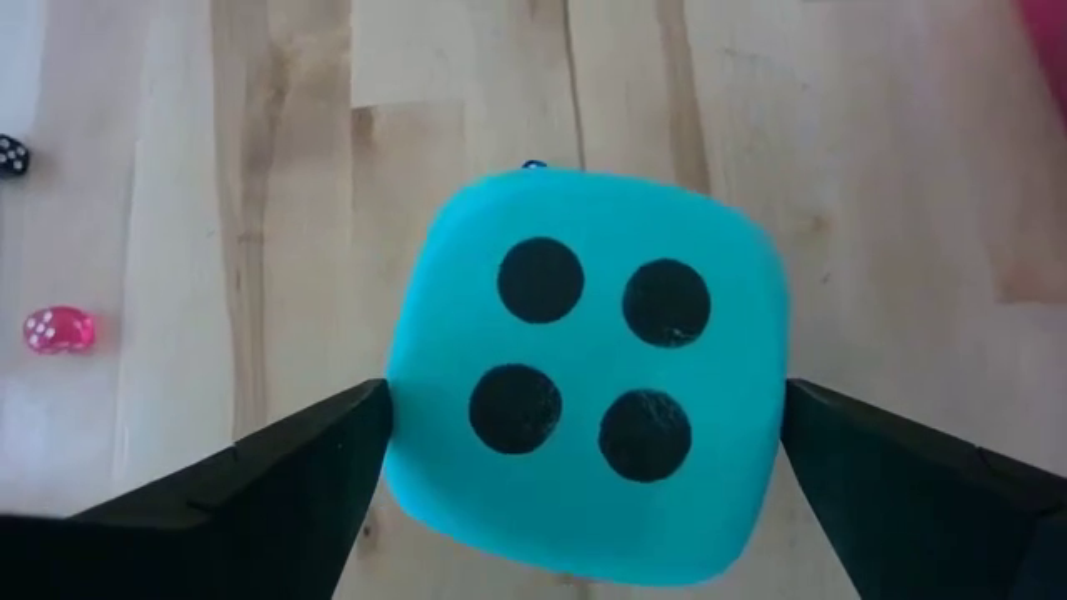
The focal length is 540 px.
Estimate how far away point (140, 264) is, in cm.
20.1
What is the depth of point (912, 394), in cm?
17.3
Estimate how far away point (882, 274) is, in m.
0.181
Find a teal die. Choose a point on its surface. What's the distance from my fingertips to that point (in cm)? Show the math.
Where the fingertips would meet: pixel (588, 399), depth ≈ 11.0 cm
Teal die: pixel (587, 374), depth ≈ 10.1 cm
Ahead = object depth - fingertip depth = 10.1 - 11.0 = -0.9 cm
Right of the fingertips ≈ -0.1 cm
Down from the fingertips ≈ -0.6 cm
Distance = √(ahead² + right² + down²) = √((-0.9)² + (-0.1)² + (-0.6)²) = 1.1 cm
